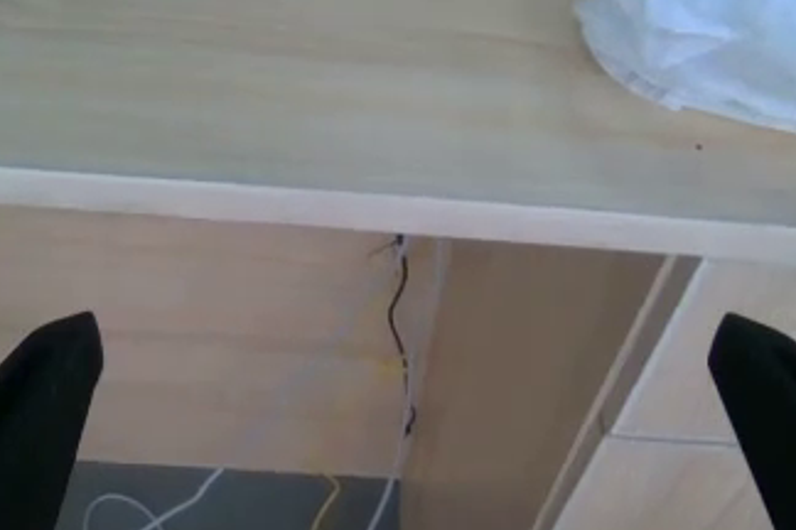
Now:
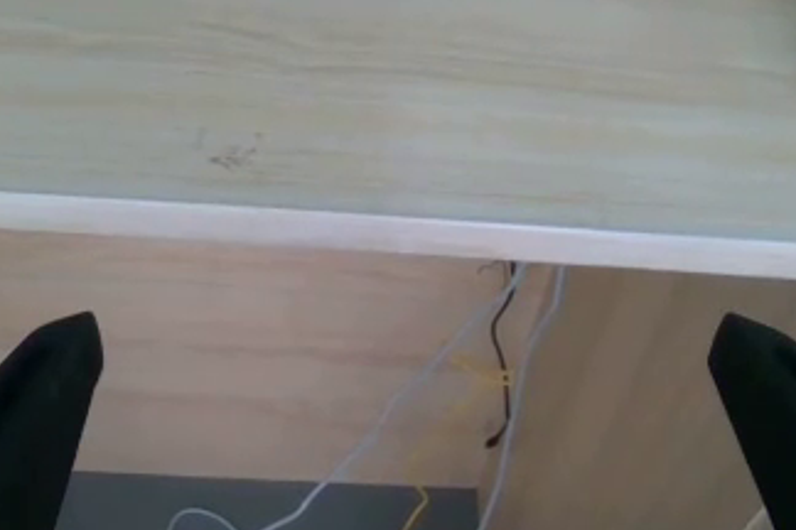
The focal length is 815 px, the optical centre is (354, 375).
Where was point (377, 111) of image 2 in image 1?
[71, 72]
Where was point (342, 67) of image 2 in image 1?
[56, 30]
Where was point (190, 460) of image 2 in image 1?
[106, 445]
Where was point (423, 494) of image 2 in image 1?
[335, 483]
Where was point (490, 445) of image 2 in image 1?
[406, 434]
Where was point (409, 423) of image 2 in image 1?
[318, 410]
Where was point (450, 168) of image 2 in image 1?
[121, 125]
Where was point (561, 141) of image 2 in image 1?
[253, 101]
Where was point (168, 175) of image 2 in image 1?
out of view
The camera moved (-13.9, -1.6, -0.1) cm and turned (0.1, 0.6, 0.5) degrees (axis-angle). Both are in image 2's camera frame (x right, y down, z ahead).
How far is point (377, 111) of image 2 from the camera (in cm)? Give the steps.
Same point in image 1: (71, 72)
Lens distortion: small
Corrected for the turn = (71, 72) rotated by (-0.1, -0.6, -0.5) degrees = (59, 75)
Parallax in x = 59 − 377 = -318 px
Pixels from centre = 59 − 354 = -295 px
Depth = (focal length × move right − pixels from centre × move ahead) / parallax = (815 × (-13.9) − (-295) × (-0.1)) / (-318) = (-11328.5 − 29.5) / (-318) = -11358 / (-318) = 35.7 cm
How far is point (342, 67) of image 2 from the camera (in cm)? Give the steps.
Same point in image 1: (56, 30)
Lens distortion: small
Corrected for the turn = (56, 30) rotated by (-0.1, -0.6, -0.5) degrees = (44, 33)
Parallax in x = 44 − 342 = -298 px
Pixels from centre = 44 − 354 = -310 px
Depth = (focal length × move right − pixels from centre × move ahead) / parallax = (815 × (-13.9) − (-310) × (-0.1)) / (-298) = (-11328.5 − 31) / (-298) = -11359.5 / (-298) = 38.1 cm
